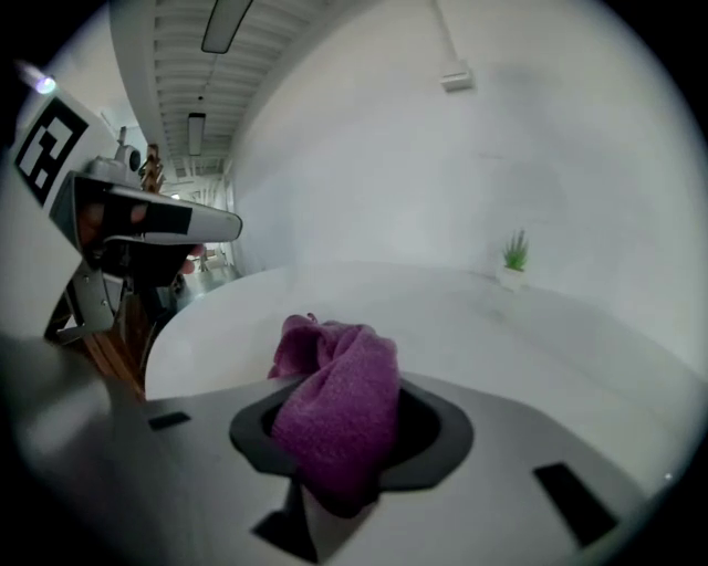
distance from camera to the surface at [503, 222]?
318 millimetres
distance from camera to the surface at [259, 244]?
1578 millimetres
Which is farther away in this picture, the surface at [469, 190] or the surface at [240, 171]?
The surface at [240, 171]
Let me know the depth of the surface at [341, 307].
287 millimetres
